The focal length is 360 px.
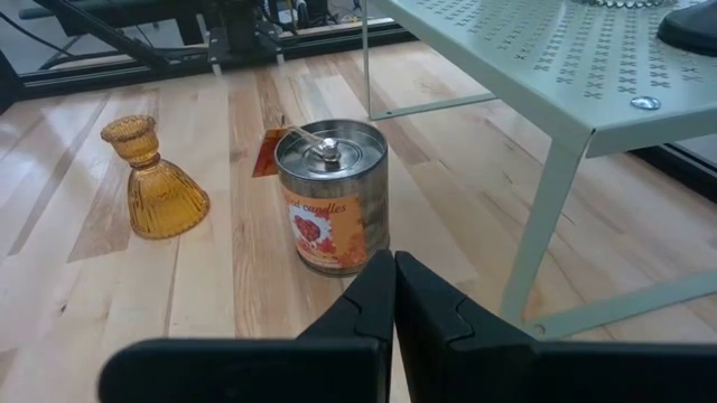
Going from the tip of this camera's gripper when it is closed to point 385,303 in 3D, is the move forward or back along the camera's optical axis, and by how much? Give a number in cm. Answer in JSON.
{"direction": "back", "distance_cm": 3.9}

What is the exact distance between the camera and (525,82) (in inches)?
5.99

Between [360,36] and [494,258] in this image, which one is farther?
[360,36]

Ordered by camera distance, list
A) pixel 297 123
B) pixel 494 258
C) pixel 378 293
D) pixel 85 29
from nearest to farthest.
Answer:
pixel 378 293
pixel 494 258
pixel 297 123
pixel 85 29

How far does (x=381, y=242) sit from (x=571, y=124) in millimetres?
162

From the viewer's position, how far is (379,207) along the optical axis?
0.246 meters

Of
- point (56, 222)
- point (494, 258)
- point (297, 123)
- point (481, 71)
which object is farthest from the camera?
point (297, 123)

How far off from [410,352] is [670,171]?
15.05 inches

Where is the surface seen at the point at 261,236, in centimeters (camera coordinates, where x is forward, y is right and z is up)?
(30.6, -8.2, -2.7)

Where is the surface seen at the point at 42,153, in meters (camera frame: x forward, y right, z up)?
(0.434, -0.380, 0.060)

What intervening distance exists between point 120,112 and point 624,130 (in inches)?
23.12

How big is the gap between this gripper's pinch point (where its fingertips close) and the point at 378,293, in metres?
0.035

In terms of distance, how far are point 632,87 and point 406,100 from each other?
359mm

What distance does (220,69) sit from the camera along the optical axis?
60.7 cm

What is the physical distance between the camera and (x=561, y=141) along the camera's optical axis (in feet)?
0.450

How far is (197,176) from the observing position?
379 mm

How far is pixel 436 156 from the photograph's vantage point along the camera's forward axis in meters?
0.383

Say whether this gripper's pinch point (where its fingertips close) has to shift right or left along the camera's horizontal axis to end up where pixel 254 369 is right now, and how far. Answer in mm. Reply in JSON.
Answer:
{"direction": "left", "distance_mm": 21}

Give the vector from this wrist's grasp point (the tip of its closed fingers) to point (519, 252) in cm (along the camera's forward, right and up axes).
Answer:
(6.9, 6.7, -0.5)

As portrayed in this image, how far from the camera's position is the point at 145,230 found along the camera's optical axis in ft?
1.013

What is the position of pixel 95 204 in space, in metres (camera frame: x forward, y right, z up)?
(0.352, -0.256, 0.000)

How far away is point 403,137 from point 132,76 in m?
0.468

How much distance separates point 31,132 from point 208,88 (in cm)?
23.1

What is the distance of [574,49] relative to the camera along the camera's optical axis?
18.0 cm

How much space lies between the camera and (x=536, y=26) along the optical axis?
21.1 cm

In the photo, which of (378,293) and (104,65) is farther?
(104,65)

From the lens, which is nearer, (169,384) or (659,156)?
(169,384)
